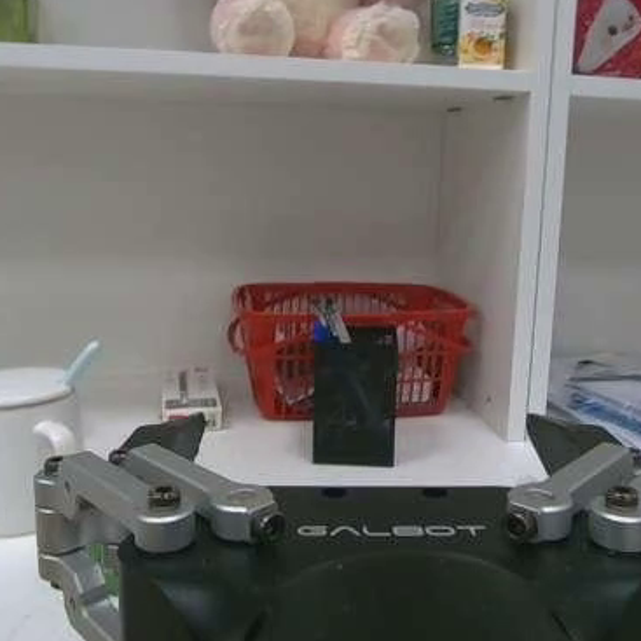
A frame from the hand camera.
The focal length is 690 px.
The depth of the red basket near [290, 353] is 66.9 cm.
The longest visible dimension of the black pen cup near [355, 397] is 12.5 cm.
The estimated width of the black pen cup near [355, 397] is 6.9 cm.
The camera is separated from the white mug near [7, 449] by 45.3 cm.
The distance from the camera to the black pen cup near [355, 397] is 57.7 cm.
